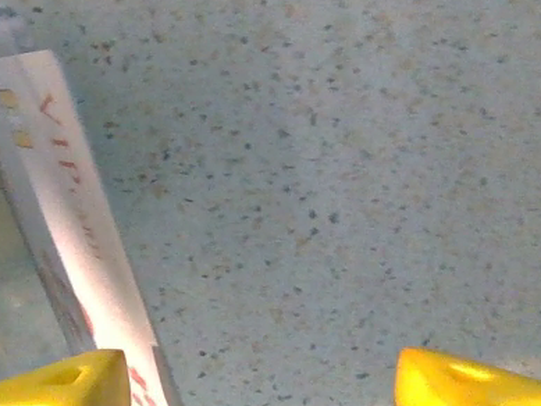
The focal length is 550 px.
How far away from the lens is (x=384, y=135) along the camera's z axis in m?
0.198

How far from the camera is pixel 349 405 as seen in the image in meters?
0.228

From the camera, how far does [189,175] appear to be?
172 millimetres

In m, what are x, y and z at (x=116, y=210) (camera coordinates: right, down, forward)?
(-0.047, 0.002, 0.165)

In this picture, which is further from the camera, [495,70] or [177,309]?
[495,70]

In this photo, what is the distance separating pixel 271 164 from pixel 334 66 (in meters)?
0.039

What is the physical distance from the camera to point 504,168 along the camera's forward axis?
226 mm

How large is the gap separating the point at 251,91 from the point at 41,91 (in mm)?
93

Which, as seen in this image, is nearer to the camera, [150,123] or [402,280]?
[150,123]

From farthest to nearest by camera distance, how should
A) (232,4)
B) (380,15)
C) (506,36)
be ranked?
(506,36) → (380,15) → (232,4)

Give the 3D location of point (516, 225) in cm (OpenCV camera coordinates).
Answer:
(10.6, 1.0, 23.8)

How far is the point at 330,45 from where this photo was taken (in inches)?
7.03

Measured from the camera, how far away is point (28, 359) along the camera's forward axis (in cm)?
16.7

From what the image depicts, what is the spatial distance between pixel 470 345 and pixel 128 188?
0.560 ft

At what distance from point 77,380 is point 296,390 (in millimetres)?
149

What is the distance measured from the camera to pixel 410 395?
88 millimetres

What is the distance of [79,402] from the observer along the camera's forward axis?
72 mm

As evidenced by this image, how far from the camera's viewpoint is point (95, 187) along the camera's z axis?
8.8 centimetres

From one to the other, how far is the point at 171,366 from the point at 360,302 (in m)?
0.076

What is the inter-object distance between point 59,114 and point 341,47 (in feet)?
0.387

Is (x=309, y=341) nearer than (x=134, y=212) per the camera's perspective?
No

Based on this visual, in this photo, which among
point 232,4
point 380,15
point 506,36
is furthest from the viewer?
point 506,36

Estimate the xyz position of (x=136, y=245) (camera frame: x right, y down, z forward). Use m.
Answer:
(-0.042, 0.013, 0.171)
